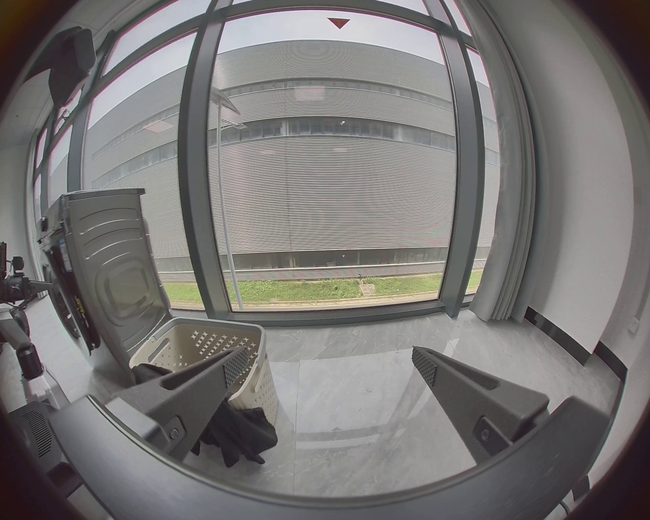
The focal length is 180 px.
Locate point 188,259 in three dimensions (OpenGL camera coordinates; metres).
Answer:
(-0.811, 0.005, -0.886)

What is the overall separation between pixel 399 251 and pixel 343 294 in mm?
419

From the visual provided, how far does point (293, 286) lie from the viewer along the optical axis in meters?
0.996

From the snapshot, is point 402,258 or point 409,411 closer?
point 409,411

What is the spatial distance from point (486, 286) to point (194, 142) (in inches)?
69.49

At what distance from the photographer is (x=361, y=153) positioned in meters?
0.785

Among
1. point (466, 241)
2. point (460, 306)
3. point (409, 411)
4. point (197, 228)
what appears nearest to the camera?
point (409, 411)

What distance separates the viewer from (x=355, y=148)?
0.776 m

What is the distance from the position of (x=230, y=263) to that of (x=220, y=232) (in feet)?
0.599

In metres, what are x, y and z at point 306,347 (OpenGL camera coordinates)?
(-0.093, -0.443, -0.839)

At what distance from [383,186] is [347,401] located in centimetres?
98.8

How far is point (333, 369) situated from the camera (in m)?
0.703

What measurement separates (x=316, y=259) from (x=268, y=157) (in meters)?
0.578

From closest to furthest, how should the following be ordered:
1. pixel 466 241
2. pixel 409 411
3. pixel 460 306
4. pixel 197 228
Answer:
pixel 409 411
pixel 197 228
pixel 466 241
pixel 460 306

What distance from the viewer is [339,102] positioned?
0.686 m

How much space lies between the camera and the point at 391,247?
963 mm

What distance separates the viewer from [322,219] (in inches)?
34.79

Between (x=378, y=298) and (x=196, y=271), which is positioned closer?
(x=196, y=271)

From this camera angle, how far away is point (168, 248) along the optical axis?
85.7 centimetres

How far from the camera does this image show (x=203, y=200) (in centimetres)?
75.6

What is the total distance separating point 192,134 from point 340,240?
0.910 m

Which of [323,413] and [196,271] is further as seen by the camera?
[196,271]

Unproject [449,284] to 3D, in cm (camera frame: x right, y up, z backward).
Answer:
(80.8, -15.8, -100.0)
